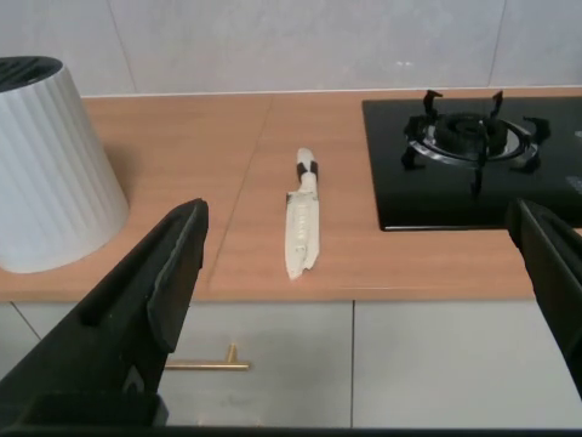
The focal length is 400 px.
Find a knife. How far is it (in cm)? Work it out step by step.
Position in the image: (303, 227)
Edges: (286, 214), (318, 214)
Size in pixels = 318 - 286 = 32 px
True size: about 3.8 cm
Depth = focal length * true size / size in pixels = 400 * 3.8 / 32 = 47.5 cm
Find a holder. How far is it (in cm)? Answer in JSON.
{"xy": [23, 158], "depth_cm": 38.5}
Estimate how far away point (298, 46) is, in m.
0.838
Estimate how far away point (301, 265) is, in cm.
43.2
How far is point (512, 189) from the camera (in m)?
0.526
